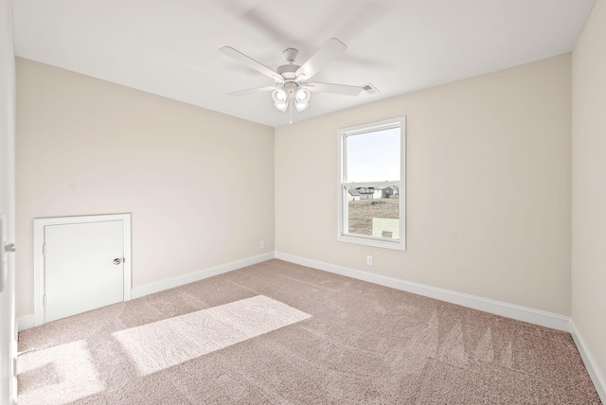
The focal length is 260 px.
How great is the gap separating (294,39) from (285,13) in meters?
0.29

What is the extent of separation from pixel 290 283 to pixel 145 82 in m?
3.01

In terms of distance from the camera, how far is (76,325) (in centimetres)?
252

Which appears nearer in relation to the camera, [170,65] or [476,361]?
[476,361]

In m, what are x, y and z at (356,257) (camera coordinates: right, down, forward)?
(0.78, 0.81, 3.86)

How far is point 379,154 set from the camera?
145 inches

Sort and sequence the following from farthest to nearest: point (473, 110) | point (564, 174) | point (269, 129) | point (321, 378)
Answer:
point (269, 129) > point (473, 110) > point (564, 174) > point (321, 378)

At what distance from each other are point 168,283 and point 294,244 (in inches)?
80.3

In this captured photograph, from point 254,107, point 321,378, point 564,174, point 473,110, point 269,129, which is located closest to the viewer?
point 321,378

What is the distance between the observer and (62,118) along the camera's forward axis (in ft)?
8.60

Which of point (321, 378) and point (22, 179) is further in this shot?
point (22, 179)

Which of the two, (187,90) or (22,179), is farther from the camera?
(187,90)

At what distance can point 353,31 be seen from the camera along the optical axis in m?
2.06

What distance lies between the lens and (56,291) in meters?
2.60

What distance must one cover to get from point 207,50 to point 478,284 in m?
3.54

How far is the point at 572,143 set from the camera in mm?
2322

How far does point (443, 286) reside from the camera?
10.1ft

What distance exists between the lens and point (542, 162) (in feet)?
8.11

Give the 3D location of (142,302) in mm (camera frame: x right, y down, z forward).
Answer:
(-1848, 1150, 3041)

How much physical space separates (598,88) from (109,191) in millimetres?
4351

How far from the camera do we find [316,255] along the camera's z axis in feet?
14.3

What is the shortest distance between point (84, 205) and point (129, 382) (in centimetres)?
192

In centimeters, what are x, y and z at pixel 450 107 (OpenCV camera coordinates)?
(166, -107, 297)
